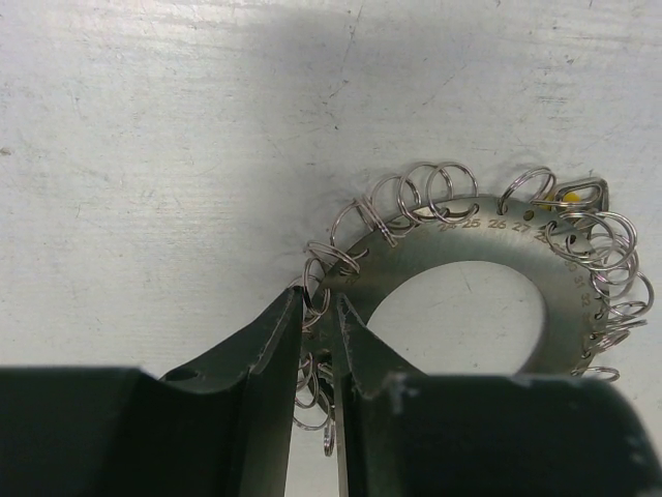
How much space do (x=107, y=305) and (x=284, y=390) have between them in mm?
100

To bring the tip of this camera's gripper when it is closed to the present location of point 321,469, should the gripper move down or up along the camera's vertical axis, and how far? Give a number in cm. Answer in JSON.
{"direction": "down", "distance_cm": 9.9}

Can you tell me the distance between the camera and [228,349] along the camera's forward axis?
90 mm

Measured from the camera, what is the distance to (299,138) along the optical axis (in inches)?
5.64

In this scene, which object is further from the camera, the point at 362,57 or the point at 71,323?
the point at 71,323

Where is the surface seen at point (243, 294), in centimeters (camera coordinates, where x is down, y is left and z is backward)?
(1.7, 3.5, -16.8)

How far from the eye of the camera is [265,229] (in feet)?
0.513

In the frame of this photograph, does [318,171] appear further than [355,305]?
No

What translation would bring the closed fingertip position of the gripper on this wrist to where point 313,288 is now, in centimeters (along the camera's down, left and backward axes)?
(-0.3, 0.1, -2.0)

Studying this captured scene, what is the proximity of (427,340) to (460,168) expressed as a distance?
0.260ft

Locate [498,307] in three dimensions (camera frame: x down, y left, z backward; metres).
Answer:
(0.024, -0.076, -0.182)

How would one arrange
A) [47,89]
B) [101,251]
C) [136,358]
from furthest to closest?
1. [136,358]
2. [101,251]
3. [47,89]

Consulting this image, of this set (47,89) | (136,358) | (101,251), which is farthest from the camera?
(136,358)

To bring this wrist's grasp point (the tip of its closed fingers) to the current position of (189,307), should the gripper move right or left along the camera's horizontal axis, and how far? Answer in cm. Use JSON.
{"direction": "left", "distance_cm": 5.2}

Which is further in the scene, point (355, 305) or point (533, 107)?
point (355, 305)

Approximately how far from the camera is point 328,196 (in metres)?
0.153

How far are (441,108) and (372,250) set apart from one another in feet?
0.189

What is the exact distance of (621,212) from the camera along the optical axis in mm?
167

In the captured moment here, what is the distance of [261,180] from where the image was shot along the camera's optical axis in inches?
5.84

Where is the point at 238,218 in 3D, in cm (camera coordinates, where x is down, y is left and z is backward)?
(-1.3, 3.4, -15.4)

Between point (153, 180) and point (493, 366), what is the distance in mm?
172

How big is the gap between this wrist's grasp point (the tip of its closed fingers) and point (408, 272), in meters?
0.043

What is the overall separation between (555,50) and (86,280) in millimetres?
192

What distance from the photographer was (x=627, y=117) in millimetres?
150

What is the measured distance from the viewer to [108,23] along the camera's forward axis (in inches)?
4.85

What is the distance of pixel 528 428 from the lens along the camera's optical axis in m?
0.031
